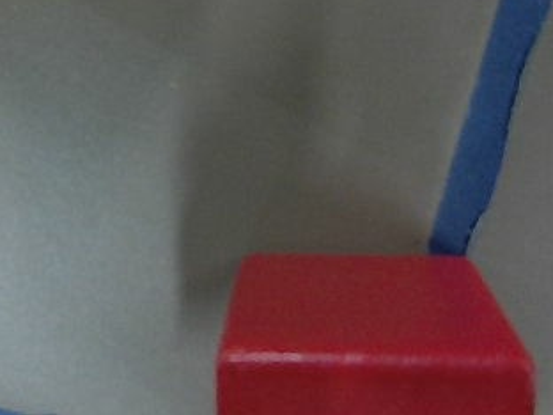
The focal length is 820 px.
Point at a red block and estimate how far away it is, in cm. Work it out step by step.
Position in the image: (376, 373)
Edges: (218, 407), (532, 407)
Size in the image = 532 − 218 = 314 px
Actual size ≈ 4.8 cm
Distance from the camera = focal length × actual size ÷ size in the image = 820 × 4.8 ÷ 314 = 12.5 cm
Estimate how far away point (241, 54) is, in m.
0.168
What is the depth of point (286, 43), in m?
0.167
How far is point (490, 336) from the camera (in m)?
0.133
